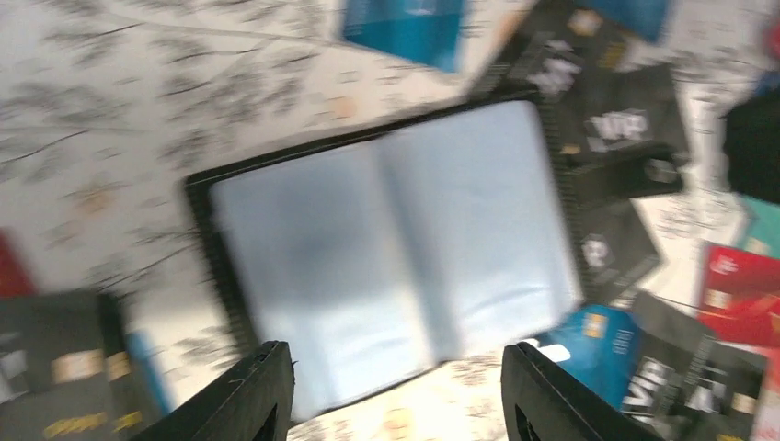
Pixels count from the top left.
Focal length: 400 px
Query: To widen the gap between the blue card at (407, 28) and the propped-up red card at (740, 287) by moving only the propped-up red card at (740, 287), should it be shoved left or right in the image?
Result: Right
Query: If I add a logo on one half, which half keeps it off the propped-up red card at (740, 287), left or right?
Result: Left
